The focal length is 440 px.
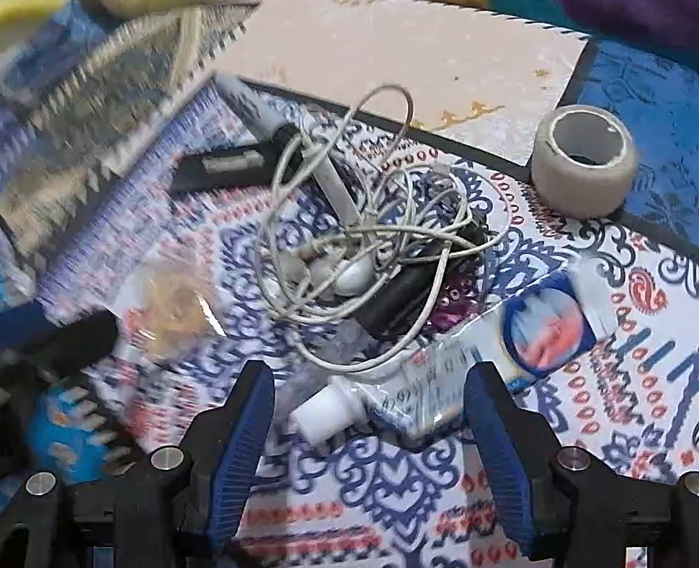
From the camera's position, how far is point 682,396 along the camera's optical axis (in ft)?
0.363

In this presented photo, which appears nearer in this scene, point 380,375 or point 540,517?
point 540,517

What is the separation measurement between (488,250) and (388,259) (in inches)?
1.46

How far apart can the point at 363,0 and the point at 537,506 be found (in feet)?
0.913

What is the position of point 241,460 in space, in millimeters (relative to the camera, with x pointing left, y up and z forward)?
(23, -38, 89)

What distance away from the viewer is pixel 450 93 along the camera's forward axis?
0.615 ft

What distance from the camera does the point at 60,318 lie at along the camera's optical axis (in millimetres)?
195

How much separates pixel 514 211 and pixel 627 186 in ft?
0.144

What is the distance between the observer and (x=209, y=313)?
0.171 m

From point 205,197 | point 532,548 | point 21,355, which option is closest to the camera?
point 532,548

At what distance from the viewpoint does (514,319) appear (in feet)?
0.424

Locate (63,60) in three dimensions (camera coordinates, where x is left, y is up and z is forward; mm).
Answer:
(309, 232, 357)

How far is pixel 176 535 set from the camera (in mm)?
64

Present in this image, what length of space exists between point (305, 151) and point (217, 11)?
0.718 ft

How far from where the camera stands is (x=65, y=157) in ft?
0.866

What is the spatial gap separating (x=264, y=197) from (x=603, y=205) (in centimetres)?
13.7

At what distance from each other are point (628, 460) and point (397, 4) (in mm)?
259

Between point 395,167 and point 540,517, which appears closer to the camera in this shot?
point 540,517

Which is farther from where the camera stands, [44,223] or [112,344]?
[44,223]

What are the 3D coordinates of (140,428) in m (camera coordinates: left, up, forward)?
(0.084, -0.058, 0.158)

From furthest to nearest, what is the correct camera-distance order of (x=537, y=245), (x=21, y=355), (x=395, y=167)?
(x=395, y=167) → (x=537, y=245) → (x=21, y=355)

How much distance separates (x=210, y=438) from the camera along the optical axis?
0.285ft

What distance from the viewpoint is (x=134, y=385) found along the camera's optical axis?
0.545 feet
